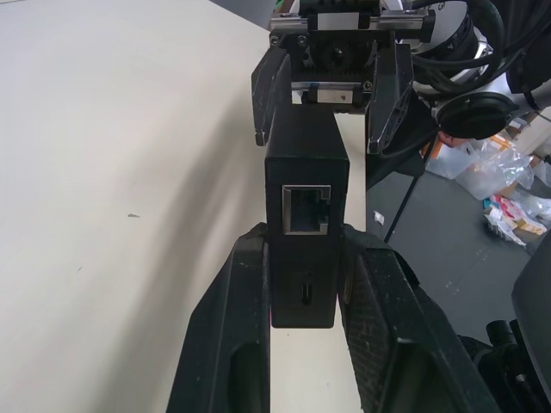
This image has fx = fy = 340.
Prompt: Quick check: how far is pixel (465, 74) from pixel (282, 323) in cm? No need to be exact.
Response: Close to 30 cm.

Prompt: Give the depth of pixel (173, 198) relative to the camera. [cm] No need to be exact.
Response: 23 cm from the camera.

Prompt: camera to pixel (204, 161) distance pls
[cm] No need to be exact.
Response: Approximately 27 cm.

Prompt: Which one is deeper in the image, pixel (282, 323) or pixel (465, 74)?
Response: That would be pixel (465, 74).

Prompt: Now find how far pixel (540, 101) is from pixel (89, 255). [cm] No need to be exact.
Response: ~35 cm

